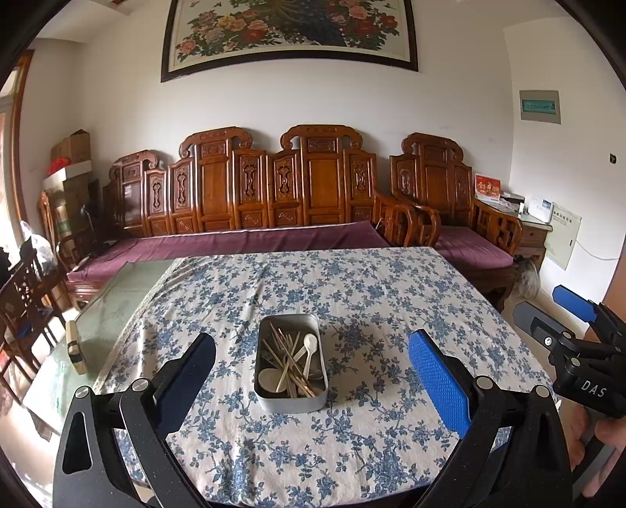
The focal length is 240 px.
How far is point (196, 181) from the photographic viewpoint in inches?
54.78

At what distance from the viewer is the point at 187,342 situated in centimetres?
49.3

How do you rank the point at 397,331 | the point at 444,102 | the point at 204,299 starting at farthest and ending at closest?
the point at 444,102 > the point at 204,299 > the point at 397,331

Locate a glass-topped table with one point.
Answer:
[117, 297]

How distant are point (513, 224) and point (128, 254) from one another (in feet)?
7.978

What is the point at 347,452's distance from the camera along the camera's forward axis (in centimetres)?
28.8

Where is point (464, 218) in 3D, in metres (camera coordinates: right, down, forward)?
(1.141, -0.356, 1.526)

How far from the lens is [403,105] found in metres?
1.300

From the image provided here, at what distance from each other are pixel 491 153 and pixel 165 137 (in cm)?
252.9

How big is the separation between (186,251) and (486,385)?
54.05 inches

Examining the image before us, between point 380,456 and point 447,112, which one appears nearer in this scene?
point 380,456

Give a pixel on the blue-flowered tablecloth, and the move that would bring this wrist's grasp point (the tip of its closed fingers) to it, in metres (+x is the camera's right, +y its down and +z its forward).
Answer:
[352,297], offset (0.110, 0.052, 0.521)

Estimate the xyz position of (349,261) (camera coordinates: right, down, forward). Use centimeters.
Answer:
(13.0, -1.7, 83.7)

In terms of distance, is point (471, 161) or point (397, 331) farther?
point (471, 161)

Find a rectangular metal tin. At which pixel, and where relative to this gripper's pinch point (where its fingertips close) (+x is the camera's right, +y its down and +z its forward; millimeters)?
(292, 399), offset (-32, 171, 200)

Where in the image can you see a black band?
[78, 358]

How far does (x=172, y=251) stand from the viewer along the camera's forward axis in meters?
1.202

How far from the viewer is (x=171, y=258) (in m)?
1.133

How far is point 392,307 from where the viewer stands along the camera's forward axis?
1.998 feet

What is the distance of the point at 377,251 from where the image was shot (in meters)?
0.907

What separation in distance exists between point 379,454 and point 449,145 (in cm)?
183.6
